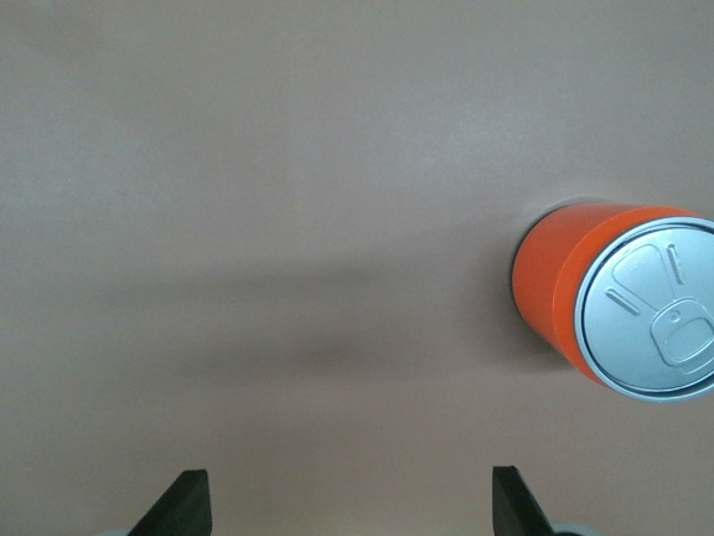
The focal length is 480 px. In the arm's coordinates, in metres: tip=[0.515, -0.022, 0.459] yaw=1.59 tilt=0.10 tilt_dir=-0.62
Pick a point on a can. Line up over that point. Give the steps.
Can: pixel (648, 297)
Spot straight below the gripper: (393, 274)
Gap right in the image ≈ 0.226 m
Gap up in the image ≈ 0.009 m, after correcting for the viewing angle (in raw pixels, the point is below the landing spot)
Image right, in the arm's axes = (cos(yaw), sin(yaw)) = (cos(1.59), sin(1.59)) = (-0.019, 1.000)
Image up, in the arm's axes = (-sin(yaw), cos(yaw)) = (-1.000, -0.019)
Move = gap right * image right + gap up * image up = 0.226 * (-0.019, 1.000) + 0.009 * (-1.000, -0.019) = (-0.013, 0.226) m
Target = tip + move = (0.515, -0.022) + (-0.013, 0.226) = (0.502, 0.204) m
Distance to move = sqrt((-0.013)^2 + 0.226^2) = 0.226 m
Lined up before moving (within 0.02 m)? 0.226 >= 0.02, so no
